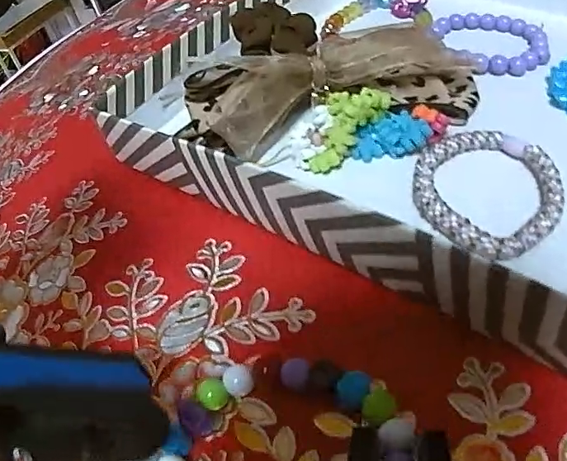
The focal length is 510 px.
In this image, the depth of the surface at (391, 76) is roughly 21 cm.
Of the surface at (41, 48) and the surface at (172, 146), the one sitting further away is the surface at (41, 48).
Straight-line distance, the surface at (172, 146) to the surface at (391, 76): 10 cm.
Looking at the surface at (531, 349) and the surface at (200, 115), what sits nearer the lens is the surface at (531, 349).
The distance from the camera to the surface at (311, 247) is 17 cm.
